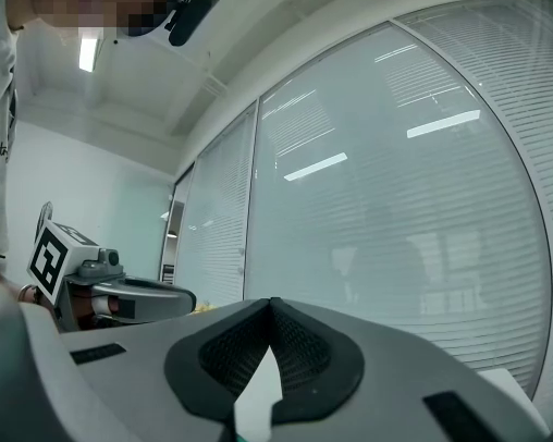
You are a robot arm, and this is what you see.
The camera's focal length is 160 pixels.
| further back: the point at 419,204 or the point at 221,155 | The point at 221,155. |
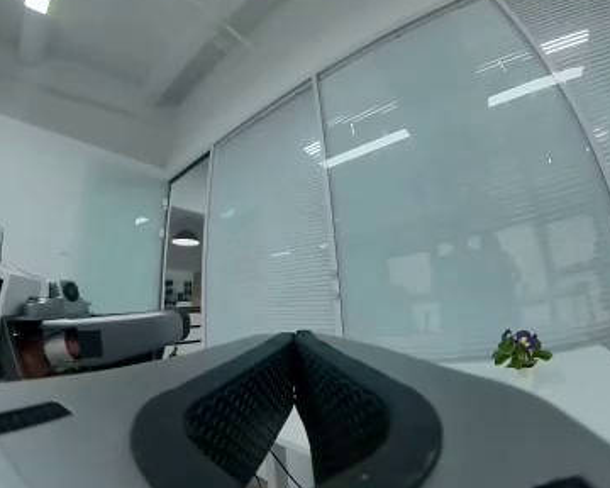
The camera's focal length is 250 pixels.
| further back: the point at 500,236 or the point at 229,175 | The point at 229,175. |
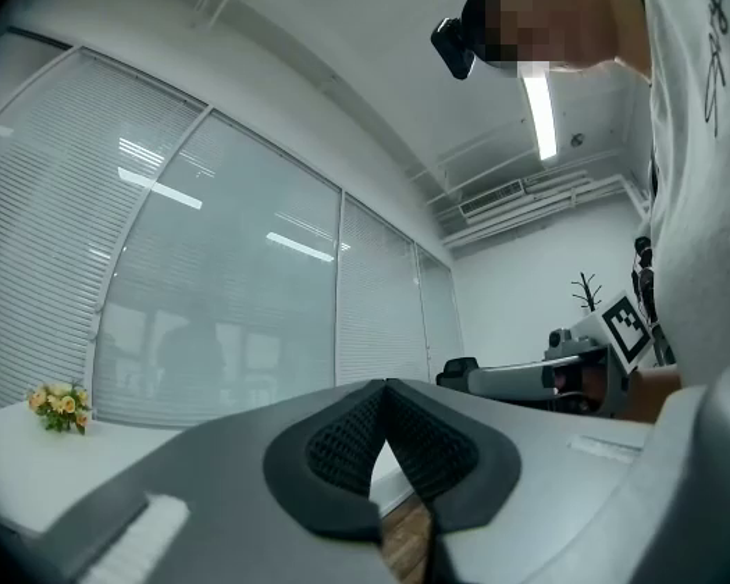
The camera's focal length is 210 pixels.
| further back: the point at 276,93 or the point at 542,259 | The point at 542,259. |
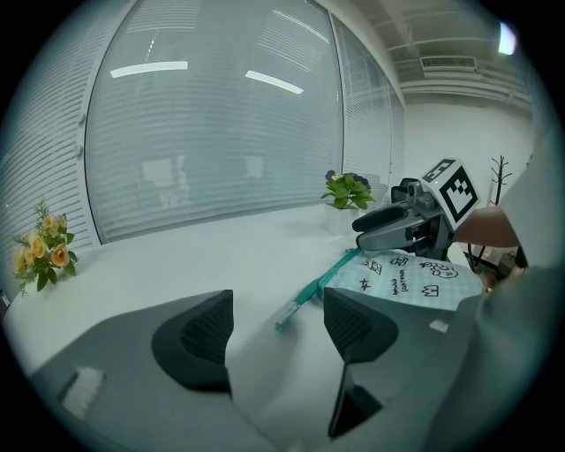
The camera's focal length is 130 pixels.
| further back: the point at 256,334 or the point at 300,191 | The point at 300,191. |
